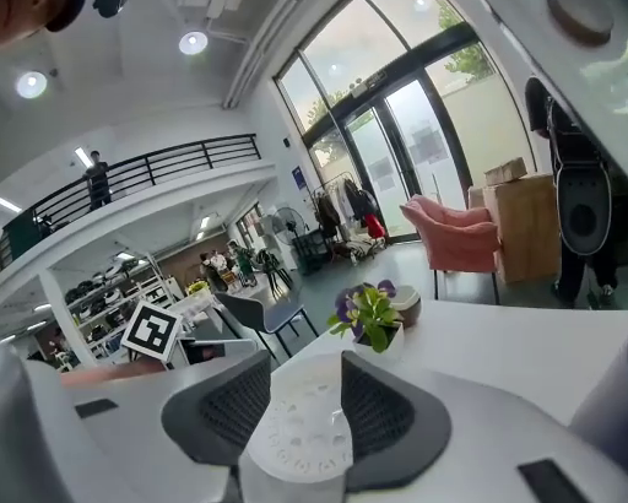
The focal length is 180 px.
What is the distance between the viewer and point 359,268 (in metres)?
2.95

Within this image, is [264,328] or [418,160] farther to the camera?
[418,160]

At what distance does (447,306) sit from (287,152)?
4300 mm

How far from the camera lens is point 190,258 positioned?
463.9cm

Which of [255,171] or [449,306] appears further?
[255,171]

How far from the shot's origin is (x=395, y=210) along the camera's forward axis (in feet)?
10.04

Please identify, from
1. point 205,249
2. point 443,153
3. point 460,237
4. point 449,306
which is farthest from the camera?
point 205,249

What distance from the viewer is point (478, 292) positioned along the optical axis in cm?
129.8

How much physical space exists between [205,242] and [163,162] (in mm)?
2523

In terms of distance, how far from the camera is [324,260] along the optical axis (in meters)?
4.00

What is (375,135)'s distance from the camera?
9.003ft

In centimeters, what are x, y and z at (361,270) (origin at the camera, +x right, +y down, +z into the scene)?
(73.0, 28.9, 280.9)

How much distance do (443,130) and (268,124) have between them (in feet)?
11.94

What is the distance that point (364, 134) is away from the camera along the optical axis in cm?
286.5

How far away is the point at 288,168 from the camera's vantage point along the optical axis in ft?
13.29

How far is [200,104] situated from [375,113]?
13.104ft

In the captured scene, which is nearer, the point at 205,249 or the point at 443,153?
the point at 443,153

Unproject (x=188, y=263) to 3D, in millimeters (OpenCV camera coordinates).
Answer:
(-3515, 291, 4583)

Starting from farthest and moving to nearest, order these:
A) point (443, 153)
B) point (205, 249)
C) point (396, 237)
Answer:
point (205, 249) → point (396, 237) → point (443, 153)

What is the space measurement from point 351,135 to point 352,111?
0.43 meters

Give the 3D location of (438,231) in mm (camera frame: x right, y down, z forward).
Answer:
(896, -154, 1203)

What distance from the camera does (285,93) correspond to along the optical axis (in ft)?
11.49

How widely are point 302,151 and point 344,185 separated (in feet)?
4.76
